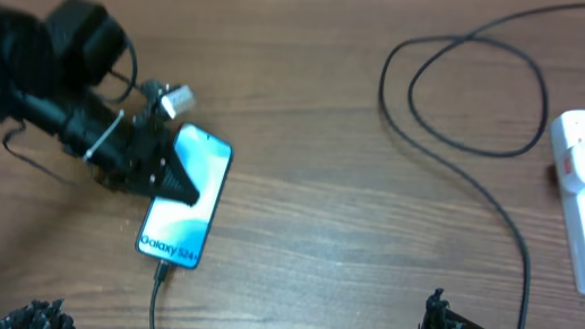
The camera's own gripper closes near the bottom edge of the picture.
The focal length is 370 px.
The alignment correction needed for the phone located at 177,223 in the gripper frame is 0.076 m to the left and 0.133 m down.
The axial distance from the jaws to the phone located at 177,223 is 0.283 m.
